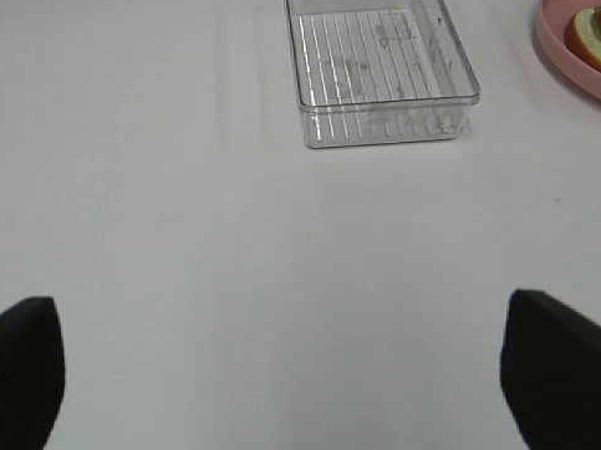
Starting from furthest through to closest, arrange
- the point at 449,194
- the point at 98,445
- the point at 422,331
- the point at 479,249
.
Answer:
1. the point at 449,194
2. the point at 479,249
3. the point at 422,331
4. the point at 98,445

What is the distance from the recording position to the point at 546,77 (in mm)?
528

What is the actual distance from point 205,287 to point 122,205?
0.311 feet

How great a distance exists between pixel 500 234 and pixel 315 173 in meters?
0.14

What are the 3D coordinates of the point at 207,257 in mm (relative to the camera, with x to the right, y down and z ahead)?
(-63, 22, 418)

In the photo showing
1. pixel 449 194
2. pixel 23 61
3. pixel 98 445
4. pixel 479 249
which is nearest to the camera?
pixel 98 445

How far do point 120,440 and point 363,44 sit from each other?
0.38 meters

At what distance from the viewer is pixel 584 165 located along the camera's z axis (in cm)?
47.0

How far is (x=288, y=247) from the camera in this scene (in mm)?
423

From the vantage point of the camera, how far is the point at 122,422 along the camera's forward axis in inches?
13.94

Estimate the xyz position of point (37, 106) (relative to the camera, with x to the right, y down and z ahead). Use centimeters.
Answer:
(-21.8, -9.9, 50.1)

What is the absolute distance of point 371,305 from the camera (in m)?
0.40

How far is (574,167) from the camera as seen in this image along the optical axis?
46.9 centimetres

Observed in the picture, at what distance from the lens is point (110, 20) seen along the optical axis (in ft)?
1.87

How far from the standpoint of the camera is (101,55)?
540 millimetres

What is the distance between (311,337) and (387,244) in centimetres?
8.8

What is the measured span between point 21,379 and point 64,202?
36.5cm

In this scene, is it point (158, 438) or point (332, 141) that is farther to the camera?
point (332, 141)

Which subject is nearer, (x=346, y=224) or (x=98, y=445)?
(x=98, y=445)

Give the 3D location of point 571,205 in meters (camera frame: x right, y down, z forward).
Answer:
(0.193, -0.014, 0.448)

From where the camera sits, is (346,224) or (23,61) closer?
(346,224)

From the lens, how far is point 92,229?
43.0 cm

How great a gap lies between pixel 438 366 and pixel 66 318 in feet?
0.76
